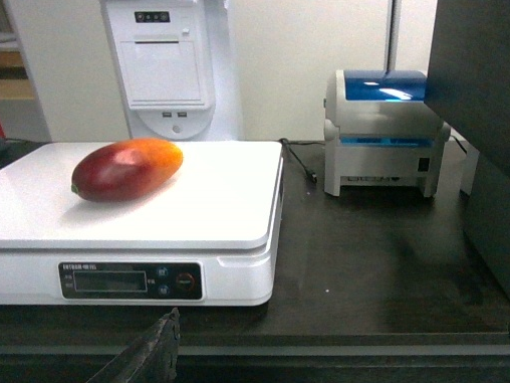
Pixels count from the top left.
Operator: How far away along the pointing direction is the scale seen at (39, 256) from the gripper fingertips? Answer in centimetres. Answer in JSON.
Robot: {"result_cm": 22.3}
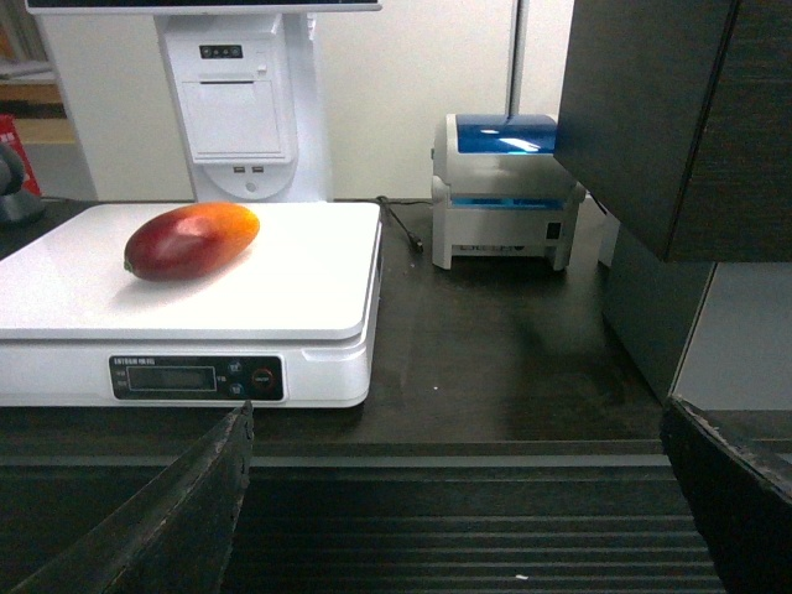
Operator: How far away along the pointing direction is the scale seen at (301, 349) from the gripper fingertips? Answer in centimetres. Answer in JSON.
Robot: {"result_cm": 22.8}
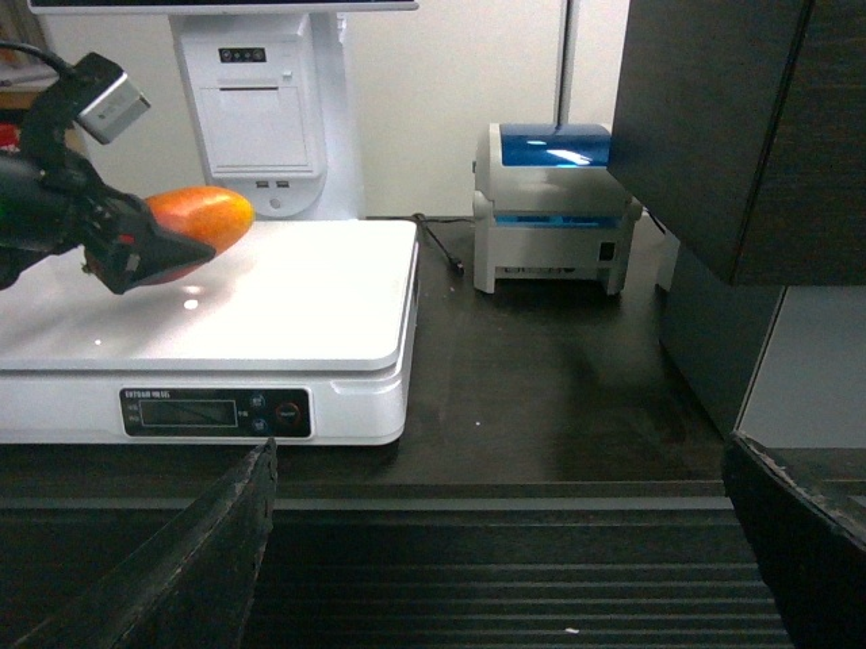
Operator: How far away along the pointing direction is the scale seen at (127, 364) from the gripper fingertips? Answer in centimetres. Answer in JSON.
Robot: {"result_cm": 22.6}
